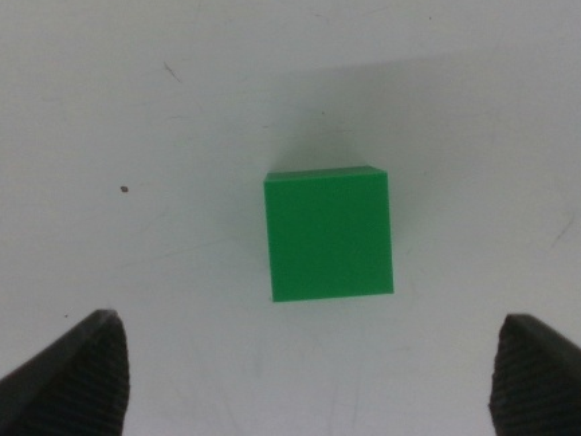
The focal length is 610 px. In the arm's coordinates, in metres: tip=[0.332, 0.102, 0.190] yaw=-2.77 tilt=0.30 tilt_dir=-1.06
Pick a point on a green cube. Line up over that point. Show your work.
Green cube: pixel (328, 203)
Going straight down, the gripper lands at: (311, 257)
Gap right in the picture ≈ 0.006 m
Gap up in the picture ≈ 0.022 m
Picture right, in the arm's axes = (cos(yaw), sin(yaw)) = (cos(-2.77), sin(-2.77)) = (-0.932, -0.363)
Picture up, in the arm's axes = (-sin(yaw), cos(yaw)) = (0.363, -0.932)
Move = gap right × picture right + gap up × picture up = 0.006 × (-0.932, -0.363) + 0.022 × (0.363, -0.932) = (0.002, -0.023) m
Goal = tip + move = (0.332, 0.102) + (0.002, -0.023) = (0.334, 0.079) m
Distance to move = √(0.002² + (-0.023)²) = 0.023 m
Lined up already (within 0.02 m)? 0.023 ≥ 0.02, so no
